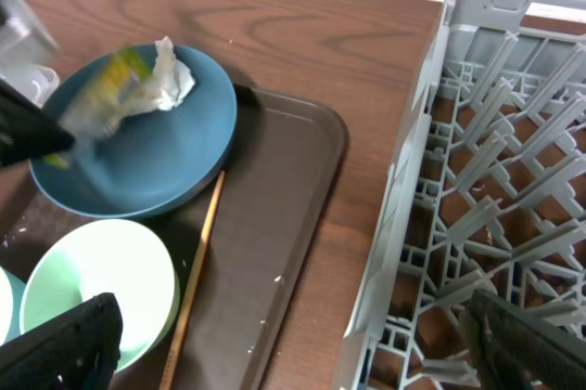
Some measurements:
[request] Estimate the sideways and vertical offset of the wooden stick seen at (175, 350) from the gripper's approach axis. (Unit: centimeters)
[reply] left 9.2; down 16.5
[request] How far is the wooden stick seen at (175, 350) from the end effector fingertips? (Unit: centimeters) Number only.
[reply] 23.2
